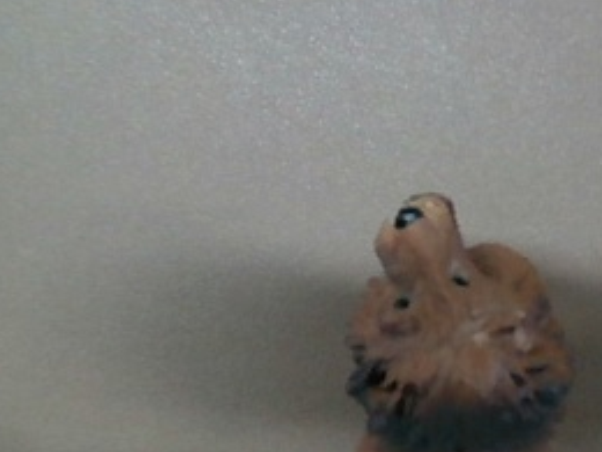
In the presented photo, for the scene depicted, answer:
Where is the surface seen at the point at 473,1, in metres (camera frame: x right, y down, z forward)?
(0.036, -0.046, 0.181)

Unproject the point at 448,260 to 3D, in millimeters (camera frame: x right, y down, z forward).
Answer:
(21, 5, 127)

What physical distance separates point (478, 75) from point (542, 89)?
0.01m

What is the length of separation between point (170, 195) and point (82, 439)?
2.18 inches

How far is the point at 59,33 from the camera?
19.8cm

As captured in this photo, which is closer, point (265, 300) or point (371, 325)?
point (371, 325)

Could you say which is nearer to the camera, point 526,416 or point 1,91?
point 526,416

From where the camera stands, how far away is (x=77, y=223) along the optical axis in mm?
200

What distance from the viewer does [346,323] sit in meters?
0.19

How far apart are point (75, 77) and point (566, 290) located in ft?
0.37

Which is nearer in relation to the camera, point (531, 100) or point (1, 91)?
point (531, 100)

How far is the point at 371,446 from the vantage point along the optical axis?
0.448 feet

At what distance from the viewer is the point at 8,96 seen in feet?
0.66

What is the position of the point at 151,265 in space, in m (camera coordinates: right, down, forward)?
(-0.031, 0.008, 0.198)

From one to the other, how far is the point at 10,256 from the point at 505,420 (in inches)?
4.80

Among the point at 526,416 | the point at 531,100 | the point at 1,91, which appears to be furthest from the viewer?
the point at 1,91

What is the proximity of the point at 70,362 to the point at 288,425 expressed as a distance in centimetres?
4.8

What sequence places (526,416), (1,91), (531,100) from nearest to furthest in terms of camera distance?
(526,416) → (531,100) → (1,91)

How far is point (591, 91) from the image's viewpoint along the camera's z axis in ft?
0.58

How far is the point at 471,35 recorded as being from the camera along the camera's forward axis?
181 millimetres

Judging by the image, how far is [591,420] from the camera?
18.2 centimetres

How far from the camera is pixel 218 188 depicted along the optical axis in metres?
0.19

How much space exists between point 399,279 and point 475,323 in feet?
0.04
